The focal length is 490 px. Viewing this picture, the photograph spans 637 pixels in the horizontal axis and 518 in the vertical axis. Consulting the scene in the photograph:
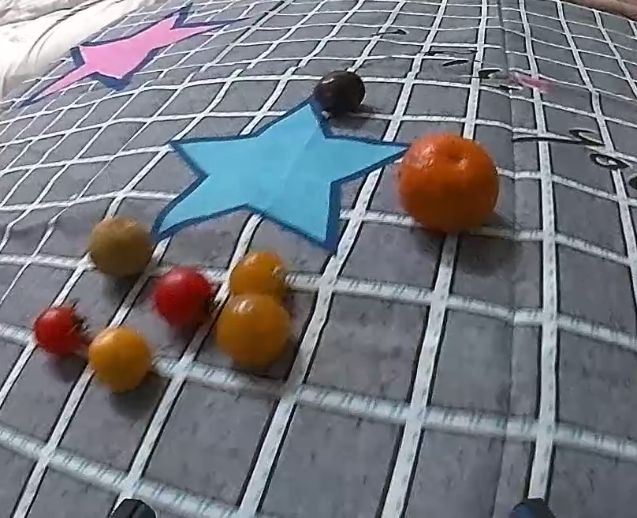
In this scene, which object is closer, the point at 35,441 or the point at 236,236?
the point at 35,441

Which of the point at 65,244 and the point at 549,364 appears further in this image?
the point at 65,244

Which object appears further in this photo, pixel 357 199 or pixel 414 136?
pixel 414 136

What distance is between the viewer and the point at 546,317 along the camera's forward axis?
0.15m

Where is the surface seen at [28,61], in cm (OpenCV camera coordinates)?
(-77.2, -58.9, 108.5)

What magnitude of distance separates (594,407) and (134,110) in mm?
320

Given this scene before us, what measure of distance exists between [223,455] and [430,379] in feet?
0.22

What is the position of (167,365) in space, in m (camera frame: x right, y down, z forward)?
(-0.052, 0.035, 0.157)

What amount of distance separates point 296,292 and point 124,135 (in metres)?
0.19

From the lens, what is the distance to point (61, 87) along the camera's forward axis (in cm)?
40.8

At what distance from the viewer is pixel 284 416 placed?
13.8 cm

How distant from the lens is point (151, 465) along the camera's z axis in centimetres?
13.1

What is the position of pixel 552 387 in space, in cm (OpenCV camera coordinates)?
(7.0, 3.6, 13.0)

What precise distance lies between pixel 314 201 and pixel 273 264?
0.05 meters

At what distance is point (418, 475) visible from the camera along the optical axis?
0.12m

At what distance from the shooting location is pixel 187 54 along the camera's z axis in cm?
38.5

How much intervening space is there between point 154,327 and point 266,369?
0.05m

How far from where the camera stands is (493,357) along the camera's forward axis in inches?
5.56

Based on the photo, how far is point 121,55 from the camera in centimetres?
43.1

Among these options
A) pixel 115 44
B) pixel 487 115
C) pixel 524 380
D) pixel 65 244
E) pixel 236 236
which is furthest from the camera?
pixel 115 44

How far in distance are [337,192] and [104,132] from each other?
7.31 inches

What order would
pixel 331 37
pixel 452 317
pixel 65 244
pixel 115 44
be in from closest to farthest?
pixel 452 317, pixel 65 244, pixel 331 37, pixel 115 44

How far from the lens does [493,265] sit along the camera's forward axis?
0.17 metres
